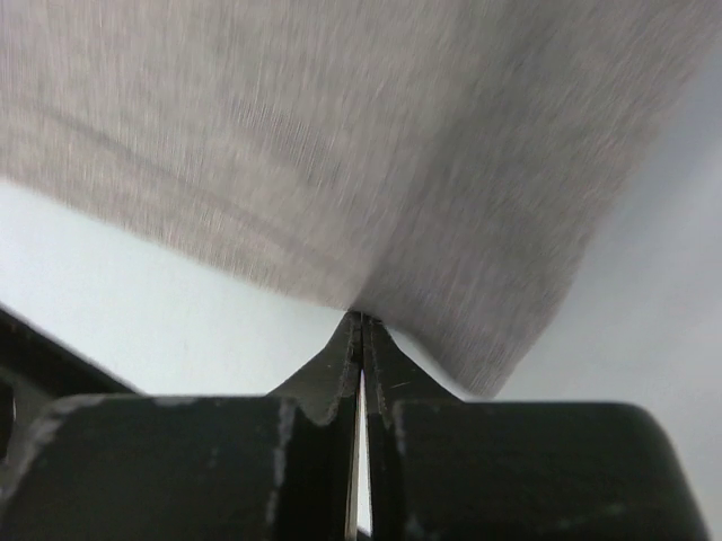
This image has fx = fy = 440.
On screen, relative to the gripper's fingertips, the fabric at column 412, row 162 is higher.
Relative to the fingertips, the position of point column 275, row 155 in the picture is higher.
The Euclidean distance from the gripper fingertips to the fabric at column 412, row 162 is 5.4 centimetres.
